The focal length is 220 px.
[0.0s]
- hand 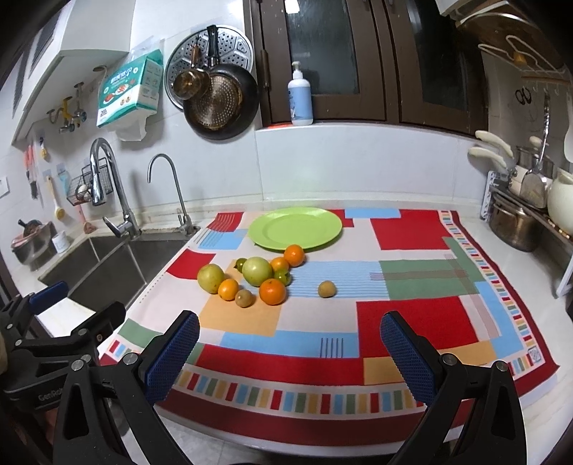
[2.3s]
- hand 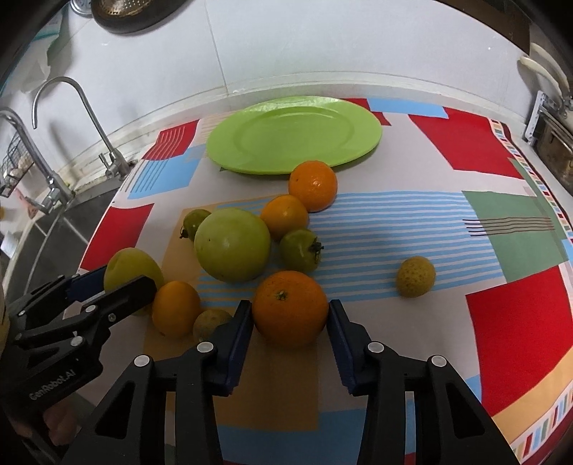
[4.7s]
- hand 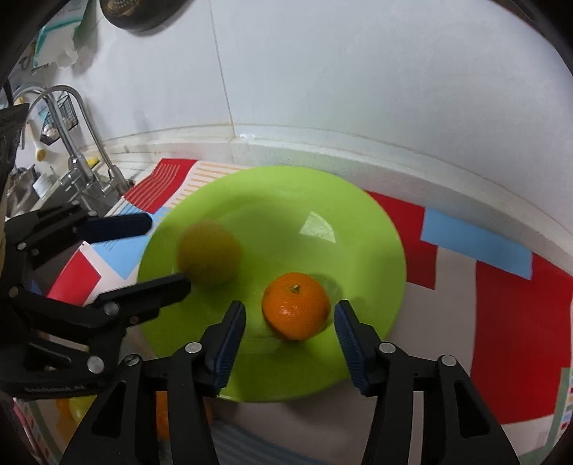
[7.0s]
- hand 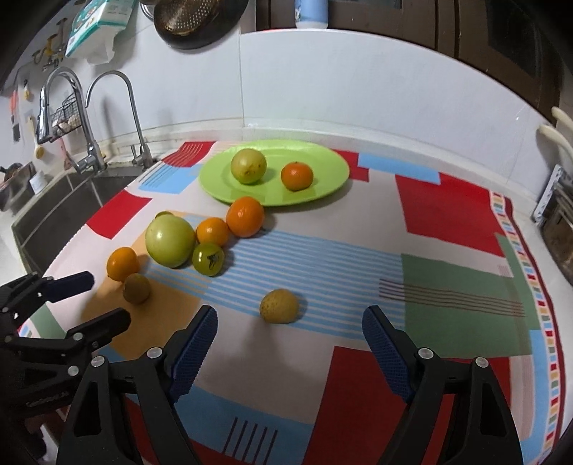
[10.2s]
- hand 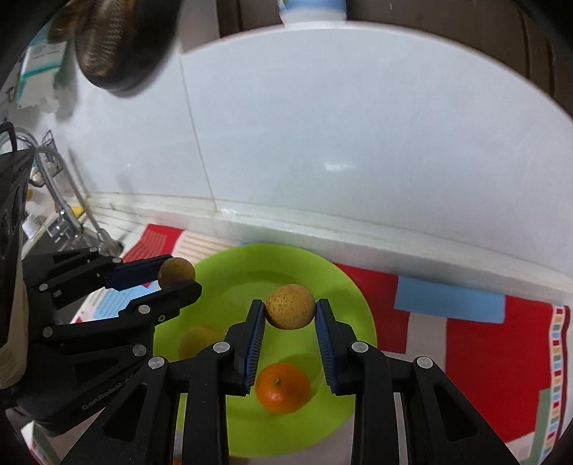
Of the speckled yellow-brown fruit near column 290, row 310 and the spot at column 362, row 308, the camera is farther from the spot at column 362, row 308.
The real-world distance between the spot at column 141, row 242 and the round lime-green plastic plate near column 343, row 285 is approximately 31 centimeters.
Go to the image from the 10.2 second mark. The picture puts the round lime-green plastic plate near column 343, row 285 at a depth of 21 centimeters.
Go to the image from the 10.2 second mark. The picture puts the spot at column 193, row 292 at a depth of 14 centimeters.
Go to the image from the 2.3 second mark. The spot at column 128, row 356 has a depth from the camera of 12 centimeters.
